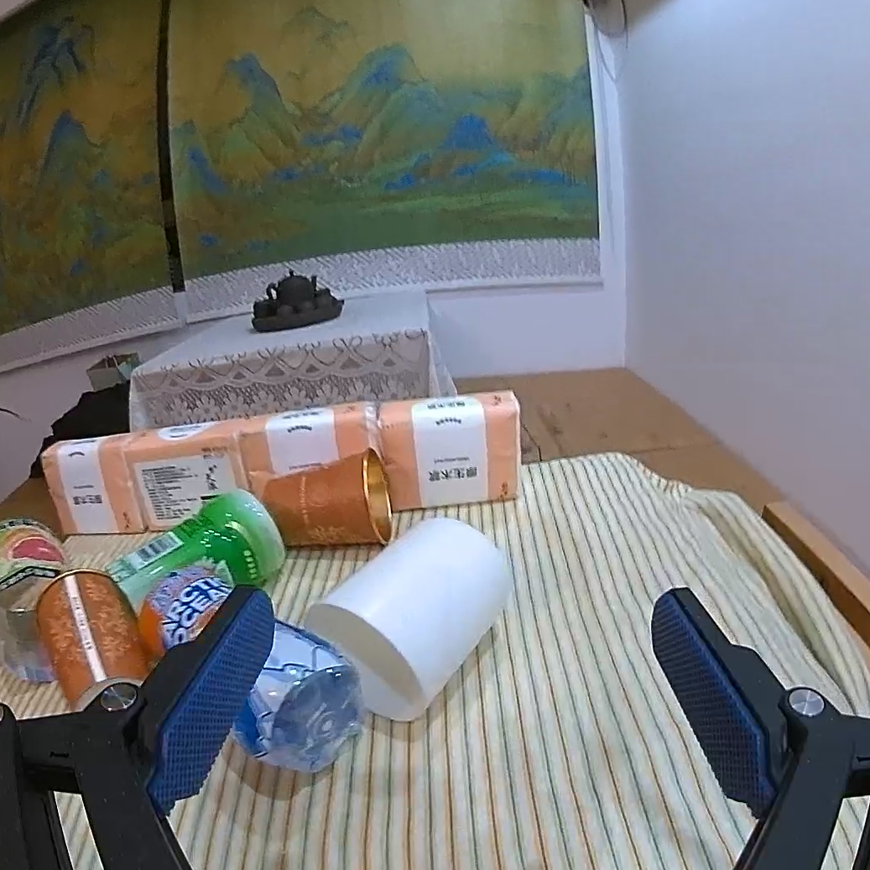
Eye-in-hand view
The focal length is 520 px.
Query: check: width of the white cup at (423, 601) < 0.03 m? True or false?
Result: false
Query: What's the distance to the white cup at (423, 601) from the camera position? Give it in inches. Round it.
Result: Depth: 9 in.
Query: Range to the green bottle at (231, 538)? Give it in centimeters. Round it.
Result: 31 cm or so.
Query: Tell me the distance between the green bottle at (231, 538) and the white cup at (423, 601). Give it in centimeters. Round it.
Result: I get 15 cm.
